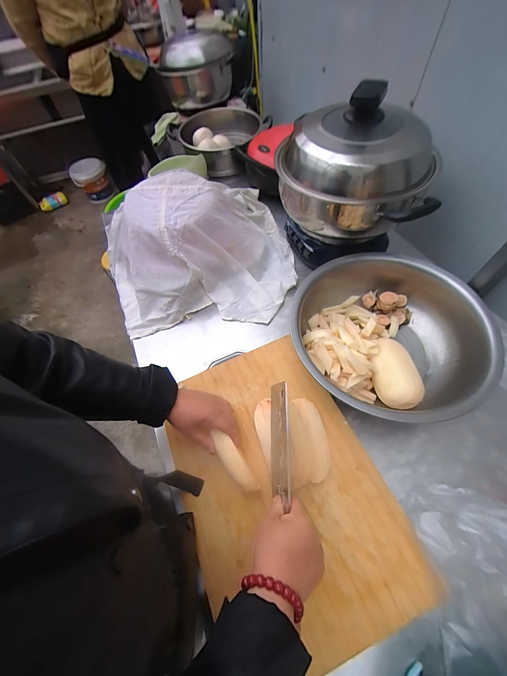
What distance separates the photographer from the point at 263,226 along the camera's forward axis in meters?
0.805

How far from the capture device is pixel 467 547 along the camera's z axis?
1.130 feet

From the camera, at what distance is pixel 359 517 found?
41.5 cm

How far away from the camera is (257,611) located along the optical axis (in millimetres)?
242

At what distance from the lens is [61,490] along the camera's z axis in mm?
172

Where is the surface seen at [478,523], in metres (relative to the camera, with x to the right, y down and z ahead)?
(0.307, 0.252, 0.357)

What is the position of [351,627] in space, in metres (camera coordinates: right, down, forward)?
(0.134, 0.394, 0.357)

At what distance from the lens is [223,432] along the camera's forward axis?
0.429m

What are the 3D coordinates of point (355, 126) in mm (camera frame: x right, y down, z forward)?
(204, -423, 524)

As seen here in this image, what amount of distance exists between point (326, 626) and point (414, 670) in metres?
0.117

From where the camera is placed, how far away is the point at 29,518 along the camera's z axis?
0.509ft

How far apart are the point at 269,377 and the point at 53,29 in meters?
2.237

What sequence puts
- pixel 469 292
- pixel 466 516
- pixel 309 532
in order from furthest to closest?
1. pixel 469 292
2. pixel 466 516
3. pixel 309 532

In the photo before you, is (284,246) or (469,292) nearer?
(469,292)

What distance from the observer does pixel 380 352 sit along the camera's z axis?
52.7 centimetres

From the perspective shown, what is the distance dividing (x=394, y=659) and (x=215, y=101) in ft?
5.468

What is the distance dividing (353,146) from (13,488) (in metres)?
0.671

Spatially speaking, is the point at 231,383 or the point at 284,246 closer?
the point at 231,383

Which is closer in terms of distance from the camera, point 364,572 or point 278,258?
point 364,572

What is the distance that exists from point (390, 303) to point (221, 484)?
0.511m

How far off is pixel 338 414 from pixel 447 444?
194 mm

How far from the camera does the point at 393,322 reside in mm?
587

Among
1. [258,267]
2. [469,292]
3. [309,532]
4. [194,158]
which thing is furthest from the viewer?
[194,158]
